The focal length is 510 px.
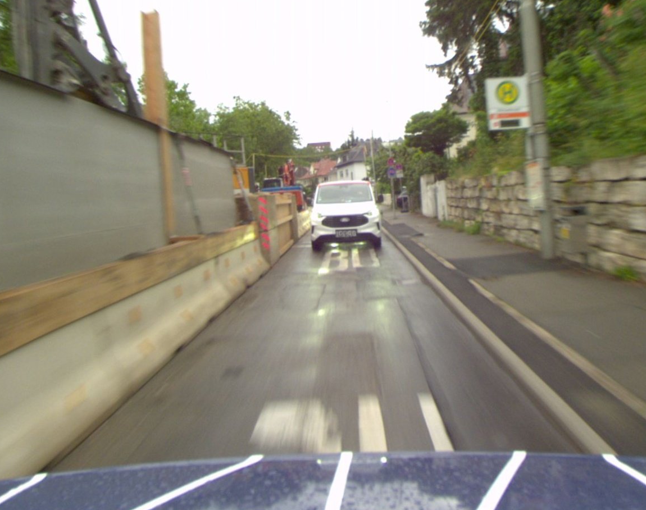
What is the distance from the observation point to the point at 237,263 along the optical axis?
9.00 m

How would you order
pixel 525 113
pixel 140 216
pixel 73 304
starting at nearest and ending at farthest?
pixel 73 304 → pixel 140 216 → pixel 525 113

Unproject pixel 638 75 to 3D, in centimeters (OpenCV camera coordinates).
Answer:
(618, -350, 935)

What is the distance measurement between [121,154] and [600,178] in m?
6.78

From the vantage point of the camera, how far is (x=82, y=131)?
15.9ft

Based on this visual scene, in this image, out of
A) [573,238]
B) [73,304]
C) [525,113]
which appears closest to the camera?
[73,304]

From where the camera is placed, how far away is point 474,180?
17.2 metres

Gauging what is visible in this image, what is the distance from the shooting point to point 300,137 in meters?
66.1

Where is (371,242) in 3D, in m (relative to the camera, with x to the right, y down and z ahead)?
(1.58, -0.44, 16.27)

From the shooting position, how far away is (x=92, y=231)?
16.5 feet

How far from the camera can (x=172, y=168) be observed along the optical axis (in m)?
7.27

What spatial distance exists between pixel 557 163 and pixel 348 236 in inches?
216

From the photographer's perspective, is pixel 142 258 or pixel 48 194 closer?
pixel 48 194

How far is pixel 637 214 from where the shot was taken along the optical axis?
628cm

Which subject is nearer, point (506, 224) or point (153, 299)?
point (153, 299)

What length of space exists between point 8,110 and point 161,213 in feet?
9.91

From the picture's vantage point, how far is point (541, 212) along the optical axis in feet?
27.8

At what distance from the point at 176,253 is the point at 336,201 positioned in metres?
9.13

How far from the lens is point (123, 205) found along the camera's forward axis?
224 inches

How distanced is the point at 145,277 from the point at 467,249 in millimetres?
8675

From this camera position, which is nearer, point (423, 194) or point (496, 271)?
point (496, 271)

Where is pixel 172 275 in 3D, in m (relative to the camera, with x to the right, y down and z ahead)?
(-1.66, 0.20, 5.86)

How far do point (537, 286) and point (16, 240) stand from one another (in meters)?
6.47
